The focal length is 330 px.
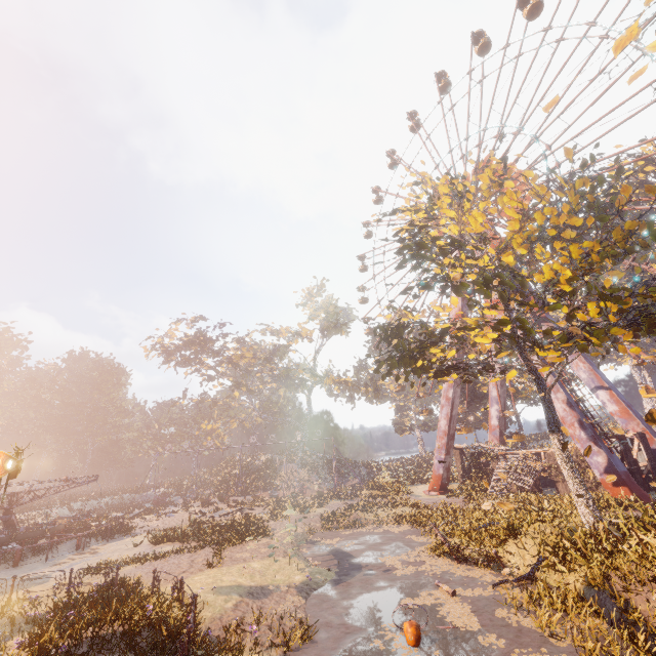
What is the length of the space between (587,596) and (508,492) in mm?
16433

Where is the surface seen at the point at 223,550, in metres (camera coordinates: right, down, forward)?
(-5.09, 10.91, 16.05)

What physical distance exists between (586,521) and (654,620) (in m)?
5.29

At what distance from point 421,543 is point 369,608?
774 centimetres

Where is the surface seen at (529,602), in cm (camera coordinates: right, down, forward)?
(633, 862, 1031)

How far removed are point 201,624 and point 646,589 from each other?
12.5 m

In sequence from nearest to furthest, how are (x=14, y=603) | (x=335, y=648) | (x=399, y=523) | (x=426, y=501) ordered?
(x=335, y=648), (x=14, y=603), (x=399, y=523), (x=426, y=501)

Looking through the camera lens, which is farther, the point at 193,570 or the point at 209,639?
the point at 193,570

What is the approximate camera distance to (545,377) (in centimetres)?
1524

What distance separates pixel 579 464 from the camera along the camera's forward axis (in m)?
23.2

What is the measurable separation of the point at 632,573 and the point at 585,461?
54.5ft

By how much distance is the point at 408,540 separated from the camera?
59.8 feet

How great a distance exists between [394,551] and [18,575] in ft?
61.4

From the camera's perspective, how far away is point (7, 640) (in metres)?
9.80

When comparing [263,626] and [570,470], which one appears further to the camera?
[570,470]

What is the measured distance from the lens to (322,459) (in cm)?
5184

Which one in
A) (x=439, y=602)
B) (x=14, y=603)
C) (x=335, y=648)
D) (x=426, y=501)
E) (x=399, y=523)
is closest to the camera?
(x=335, y=648)

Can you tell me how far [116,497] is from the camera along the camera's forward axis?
45.6m

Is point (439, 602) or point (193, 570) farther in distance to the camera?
point (193, 570)

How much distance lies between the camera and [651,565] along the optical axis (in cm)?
938

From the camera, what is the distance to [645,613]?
28.0 ft

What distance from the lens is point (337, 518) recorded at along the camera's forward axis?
22.7 m

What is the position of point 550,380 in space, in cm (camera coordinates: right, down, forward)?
(1589, 376, 2338)
